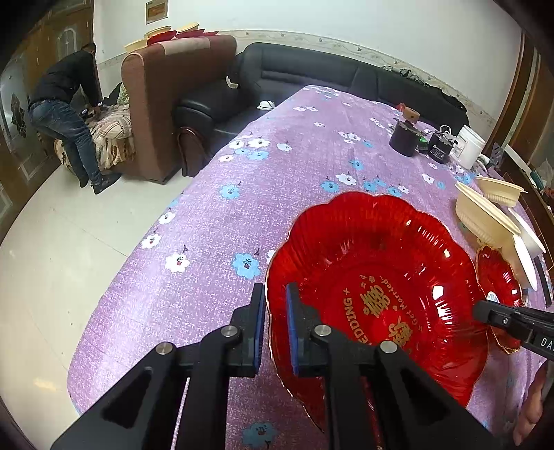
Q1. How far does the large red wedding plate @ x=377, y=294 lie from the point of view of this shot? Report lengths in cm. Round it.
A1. 17 centimeters.

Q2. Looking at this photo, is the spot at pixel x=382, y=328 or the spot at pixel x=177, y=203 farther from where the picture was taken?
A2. The spot at pixel x=177, y=203.

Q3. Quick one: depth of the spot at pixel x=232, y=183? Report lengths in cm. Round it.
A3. 22 centimeters.

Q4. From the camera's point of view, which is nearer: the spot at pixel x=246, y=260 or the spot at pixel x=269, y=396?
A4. The spot at pixel x=269, y=396.

